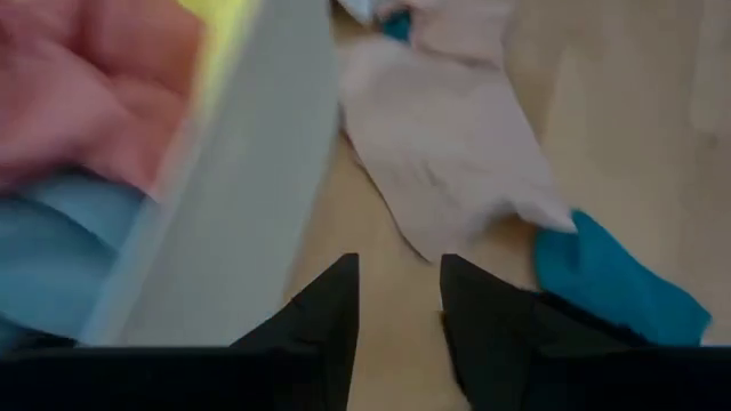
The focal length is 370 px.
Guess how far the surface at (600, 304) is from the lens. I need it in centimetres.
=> 30 cm
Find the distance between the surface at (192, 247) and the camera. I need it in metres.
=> 0.17 m
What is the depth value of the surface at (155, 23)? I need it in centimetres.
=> 23 cm
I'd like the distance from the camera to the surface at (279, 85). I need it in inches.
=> 9 in
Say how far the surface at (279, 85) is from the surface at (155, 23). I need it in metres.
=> 0.09 m
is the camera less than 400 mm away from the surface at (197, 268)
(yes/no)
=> yes
